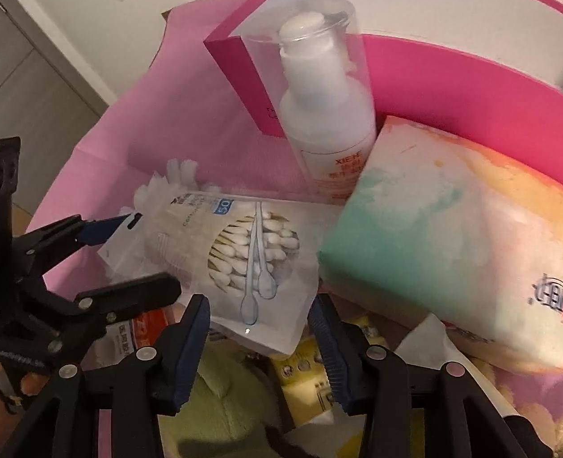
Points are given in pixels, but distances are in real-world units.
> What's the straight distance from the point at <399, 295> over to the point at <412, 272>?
Estimated: 1.0 centimetres.
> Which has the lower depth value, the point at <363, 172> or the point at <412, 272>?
Should be the point at <412, 272>.
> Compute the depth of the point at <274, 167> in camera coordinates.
That's 17.5 centimetres.
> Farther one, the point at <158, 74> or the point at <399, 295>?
The point at <158, 74> is deeper.
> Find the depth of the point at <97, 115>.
About 106.9 centimetres.
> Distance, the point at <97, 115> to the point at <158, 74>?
It's about 111.5 centimetres.
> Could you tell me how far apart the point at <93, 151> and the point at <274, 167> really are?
It's about 26.9 centimetres.
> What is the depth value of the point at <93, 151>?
Maybe 28.6 centimetres.
